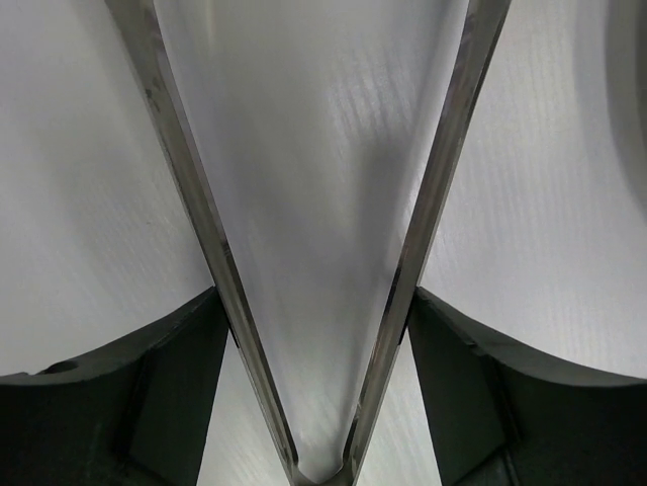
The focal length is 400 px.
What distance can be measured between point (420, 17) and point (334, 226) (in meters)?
0.072

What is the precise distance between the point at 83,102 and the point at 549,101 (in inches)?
5.99

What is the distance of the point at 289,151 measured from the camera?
0.435 ft

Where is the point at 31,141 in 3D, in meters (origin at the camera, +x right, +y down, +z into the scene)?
(-0.095, -0.034, 0.127)

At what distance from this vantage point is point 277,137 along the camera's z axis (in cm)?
13.1

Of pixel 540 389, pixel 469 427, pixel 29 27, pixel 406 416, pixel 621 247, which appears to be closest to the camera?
pixel 540 389

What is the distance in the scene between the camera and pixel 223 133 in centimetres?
12.9

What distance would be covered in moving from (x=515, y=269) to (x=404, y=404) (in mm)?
76

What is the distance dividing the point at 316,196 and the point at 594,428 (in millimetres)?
104

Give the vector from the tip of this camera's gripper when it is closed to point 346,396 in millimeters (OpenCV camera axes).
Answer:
(11, 46, 23)

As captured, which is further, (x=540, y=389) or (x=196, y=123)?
(x=196, y=123)

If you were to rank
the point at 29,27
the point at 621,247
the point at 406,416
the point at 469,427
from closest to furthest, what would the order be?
the point at 469,427, the point at 29,27, the point at 621,247, the point at 406,416

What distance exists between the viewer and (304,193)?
13.8cm

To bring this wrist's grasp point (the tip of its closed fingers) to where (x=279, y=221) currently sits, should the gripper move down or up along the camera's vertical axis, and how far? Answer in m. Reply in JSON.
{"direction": "up", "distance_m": 0.028}

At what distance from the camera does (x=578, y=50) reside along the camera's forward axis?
126mm

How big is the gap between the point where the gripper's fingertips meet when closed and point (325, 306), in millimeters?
7

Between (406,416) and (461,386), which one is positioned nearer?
(461,386)

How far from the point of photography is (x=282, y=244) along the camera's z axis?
0.145 m

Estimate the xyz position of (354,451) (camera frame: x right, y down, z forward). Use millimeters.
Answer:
(14, 96, 184)

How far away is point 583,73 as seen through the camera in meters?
0.128

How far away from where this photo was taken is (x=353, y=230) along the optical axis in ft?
0.473

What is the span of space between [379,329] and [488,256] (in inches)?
2.02

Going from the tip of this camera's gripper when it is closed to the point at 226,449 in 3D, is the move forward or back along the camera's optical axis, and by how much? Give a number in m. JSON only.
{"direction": "forward", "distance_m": 0.030}

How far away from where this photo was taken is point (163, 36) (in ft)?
0.387

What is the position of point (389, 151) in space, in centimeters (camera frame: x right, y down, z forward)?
(2.2, -3.2, 13.4)

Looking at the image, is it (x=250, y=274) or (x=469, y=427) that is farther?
(x=250, y=274)

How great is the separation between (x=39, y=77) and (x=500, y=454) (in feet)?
0.522
